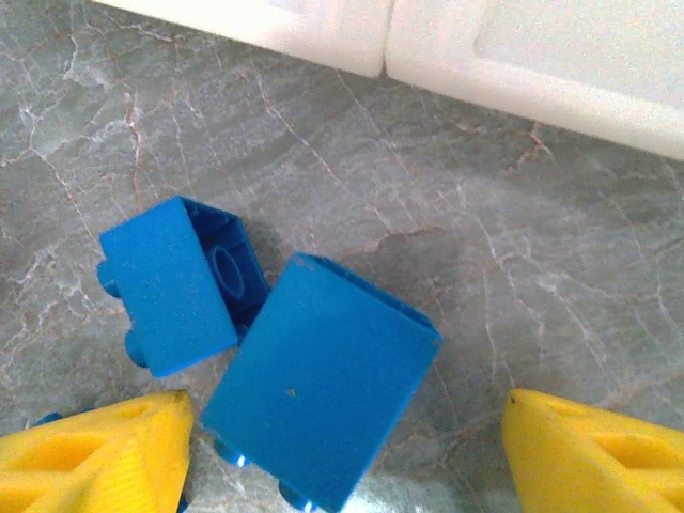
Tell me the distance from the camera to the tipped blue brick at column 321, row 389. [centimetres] ~7.5 cm
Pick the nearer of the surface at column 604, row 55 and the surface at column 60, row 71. the surface at column 604, row 55
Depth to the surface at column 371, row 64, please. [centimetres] ~8.0 cm
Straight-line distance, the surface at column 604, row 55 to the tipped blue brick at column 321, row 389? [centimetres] ~7.3 cm
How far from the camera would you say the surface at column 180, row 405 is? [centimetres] ~8.6 cm
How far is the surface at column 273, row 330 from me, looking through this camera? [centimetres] ~7.6 cm
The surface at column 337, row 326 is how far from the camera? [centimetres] ~7.5 cm
